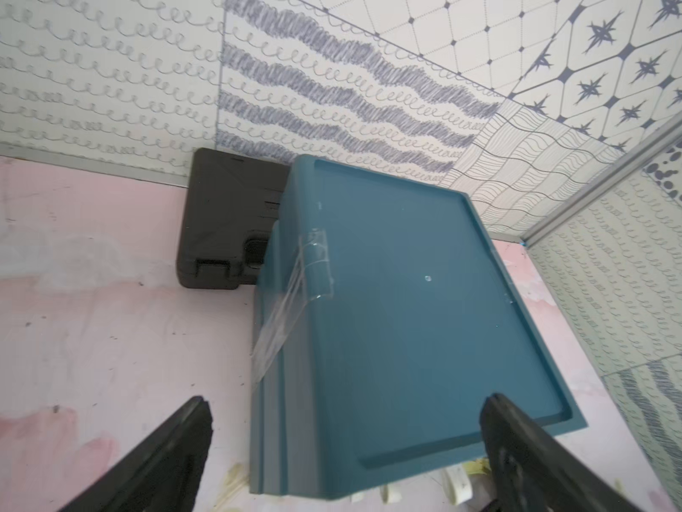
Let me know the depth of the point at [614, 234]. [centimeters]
About 63.1 cm from the camera.
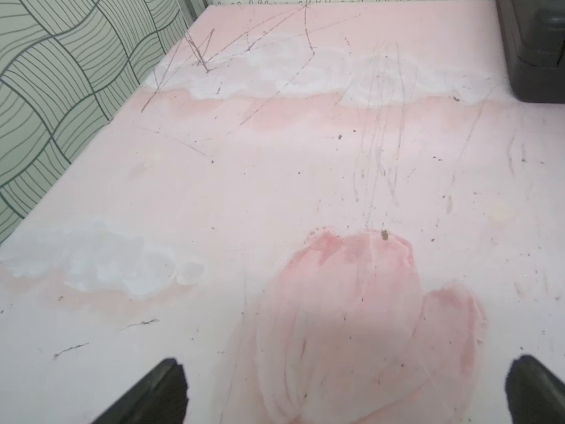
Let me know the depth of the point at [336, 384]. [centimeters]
About 15.7 cm from the camera.
